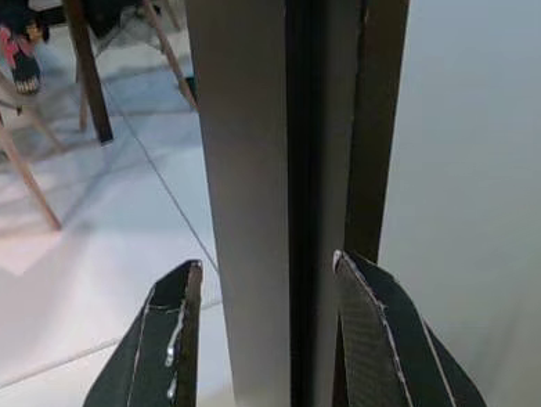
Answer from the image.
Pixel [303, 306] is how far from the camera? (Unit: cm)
~37.4 cm.

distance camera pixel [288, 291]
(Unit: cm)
~36.4 cm.

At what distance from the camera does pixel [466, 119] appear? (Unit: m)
~0.286 m.

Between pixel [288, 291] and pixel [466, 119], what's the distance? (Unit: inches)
~5.9 in.

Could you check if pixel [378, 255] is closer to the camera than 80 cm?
Yes.

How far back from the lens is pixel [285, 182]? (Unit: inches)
~12.1 in.

